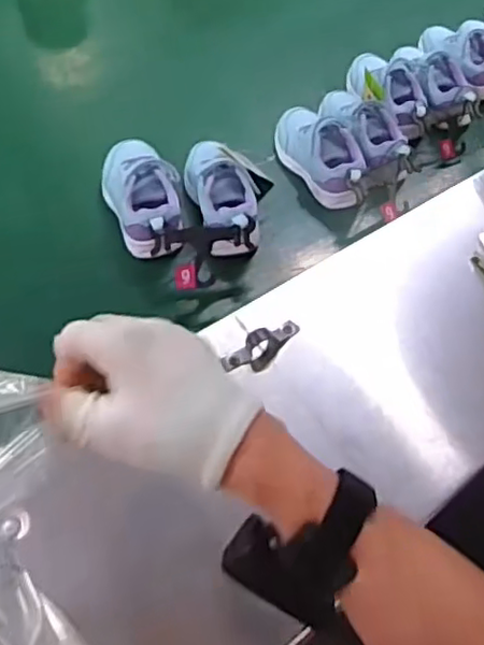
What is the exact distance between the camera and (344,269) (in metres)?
0.69

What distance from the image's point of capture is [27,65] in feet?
2.91

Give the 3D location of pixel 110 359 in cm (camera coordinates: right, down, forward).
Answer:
(-7.4, 1.7, 41.2)

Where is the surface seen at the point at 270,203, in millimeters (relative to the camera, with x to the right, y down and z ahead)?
(34, -140, 786)

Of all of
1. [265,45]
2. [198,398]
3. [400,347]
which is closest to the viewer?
[198,398]

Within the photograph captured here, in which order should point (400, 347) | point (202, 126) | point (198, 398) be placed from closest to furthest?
point (198, 398)
point (400, 347)
point (202, 126)

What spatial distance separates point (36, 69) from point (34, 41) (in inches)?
2.56

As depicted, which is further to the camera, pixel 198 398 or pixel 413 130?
pixel 413 130

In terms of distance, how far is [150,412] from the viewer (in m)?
0.40

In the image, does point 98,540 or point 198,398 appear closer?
point 198,398

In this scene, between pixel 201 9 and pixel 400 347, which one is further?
pixel 201 9

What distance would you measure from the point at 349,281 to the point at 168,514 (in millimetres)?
272

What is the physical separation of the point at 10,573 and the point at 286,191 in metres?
0.47

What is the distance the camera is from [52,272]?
28.28 inches

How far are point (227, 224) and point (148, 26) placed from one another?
484 mm

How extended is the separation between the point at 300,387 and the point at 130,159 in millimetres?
307

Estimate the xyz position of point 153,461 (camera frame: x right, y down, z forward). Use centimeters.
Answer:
(-4.6, 7.1, 40.5)

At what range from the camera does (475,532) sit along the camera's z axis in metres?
0.58

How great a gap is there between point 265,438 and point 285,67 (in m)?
0.69

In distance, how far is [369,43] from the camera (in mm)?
975

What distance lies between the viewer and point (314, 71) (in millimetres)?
924

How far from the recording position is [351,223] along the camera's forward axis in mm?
781

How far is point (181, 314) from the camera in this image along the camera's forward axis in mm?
687
